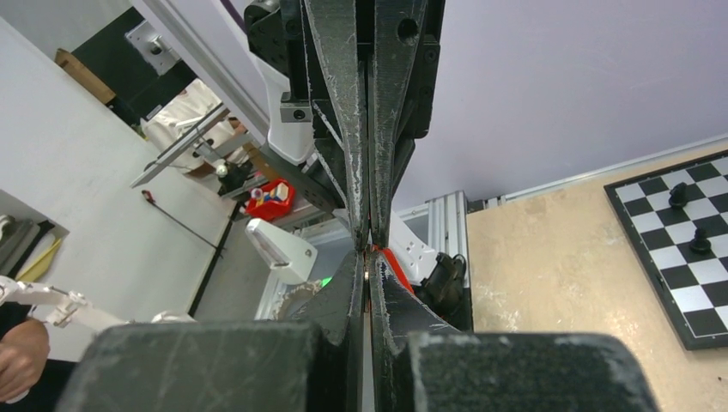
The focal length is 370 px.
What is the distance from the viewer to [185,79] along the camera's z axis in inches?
41.73

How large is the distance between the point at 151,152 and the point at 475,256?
2.753m

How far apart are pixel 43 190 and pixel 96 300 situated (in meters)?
0.690

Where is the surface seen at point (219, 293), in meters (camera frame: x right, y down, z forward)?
(-1.089, 0.595, 2.667)

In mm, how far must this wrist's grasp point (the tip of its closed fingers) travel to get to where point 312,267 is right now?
897

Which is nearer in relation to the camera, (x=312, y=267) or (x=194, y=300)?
(x=312, y=267)

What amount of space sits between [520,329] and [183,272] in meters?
2.652

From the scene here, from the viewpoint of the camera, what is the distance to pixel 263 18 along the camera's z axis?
256 millimetres

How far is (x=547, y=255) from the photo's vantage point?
69.3 centimetres

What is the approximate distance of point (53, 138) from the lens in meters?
2.195

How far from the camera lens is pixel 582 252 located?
660 mm

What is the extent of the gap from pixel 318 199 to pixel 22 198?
7.695 ft

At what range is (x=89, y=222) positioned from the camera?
7.377 ft

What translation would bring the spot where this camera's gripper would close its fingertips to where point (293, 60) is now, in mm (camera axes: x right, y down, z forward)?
(-37, -101, 37)

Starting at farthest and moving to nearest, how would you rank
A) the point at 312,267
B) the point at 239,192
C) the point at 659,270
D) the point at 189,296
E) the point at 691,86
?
the point at 189,296, the point at 239,192, the point at 312,267, the point at 691,86, the point at 659,270

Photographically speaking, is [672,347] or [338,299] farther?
[672,347]

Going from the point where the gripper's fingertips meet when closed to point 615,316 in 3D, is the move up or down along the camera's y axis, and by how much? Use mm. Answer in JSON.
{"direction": "down", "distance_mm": 136}

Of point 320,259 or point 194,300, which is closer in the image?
point 320,259

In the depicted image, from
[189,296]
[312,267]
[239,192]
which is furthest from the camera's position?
[189,296]

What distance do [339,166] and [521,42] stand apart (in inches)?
24.10

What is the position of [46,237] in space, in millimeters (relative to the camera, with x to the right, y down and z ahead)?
(-1811, 146, 2056)

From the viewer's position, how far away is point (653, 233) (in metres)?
0.599

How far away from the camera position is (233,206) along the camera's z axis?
10.890 feet

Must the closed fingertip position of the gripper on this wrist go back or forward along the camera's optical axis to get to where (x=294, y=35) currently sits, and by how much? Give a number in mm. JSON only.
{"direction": "forward", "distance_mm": 24}

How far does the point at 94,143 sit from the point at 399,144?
9.477 ft

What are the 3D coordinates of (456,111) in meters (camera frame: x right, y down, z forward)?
(0.175, -0.205, 0.762)

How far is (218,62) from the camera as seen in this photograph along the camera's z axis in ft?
2.402
